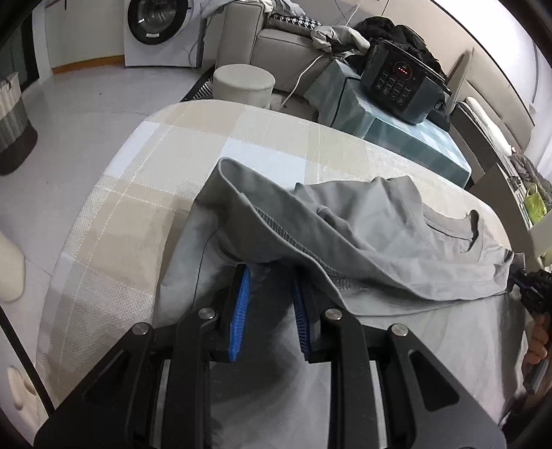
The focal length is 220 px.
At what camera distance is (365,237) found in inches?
6.61

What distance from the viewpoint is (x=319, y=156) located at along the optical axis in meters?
0.219

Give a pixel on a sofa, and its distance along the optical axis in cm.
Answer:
(276, 48), 91.8 cm

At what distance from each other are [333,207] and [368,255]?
52mm

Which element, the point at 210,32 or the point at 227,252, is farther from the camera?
the point at 210,32

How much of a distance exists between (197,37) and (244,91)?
787 mm

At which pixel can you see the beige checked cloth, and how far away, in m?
[141, 191], 0.147 m

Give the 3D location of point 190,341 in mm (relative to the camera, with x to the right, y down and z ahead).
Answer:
(-28, 39, 62)

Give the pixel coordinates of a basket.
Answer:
(8,123)

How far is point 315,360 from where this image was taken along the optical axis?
67 mm

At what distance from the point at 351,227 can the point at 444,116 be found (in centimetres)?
109.8

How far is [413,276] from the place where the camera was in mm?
154

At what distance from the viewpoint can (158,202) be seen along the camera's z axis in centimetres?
14.7

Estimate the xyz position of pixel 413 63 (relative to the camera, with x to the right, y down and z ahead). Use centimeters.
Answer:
(41.8, -47.5, 42.8)

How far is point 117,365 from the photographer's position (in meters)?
0.047

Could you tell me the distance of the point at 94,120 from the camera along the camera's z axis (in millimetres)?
814

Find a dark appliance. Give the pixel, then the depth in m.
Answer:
(402, 83), 0.495 m

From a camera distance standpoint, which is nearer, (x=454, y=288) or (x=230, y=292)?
(x=230, y=292)

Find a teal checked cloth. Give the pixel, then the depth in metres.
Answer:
(412, 133), 0.588 metres

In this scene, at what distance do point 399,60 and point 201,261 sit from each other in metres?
0.739

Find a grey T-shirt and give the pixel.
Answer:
(366, 219)

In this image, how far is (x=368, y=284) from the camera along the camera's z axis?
0.138 metres

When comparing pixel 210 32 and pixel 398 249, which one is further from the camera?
pixel 210 32
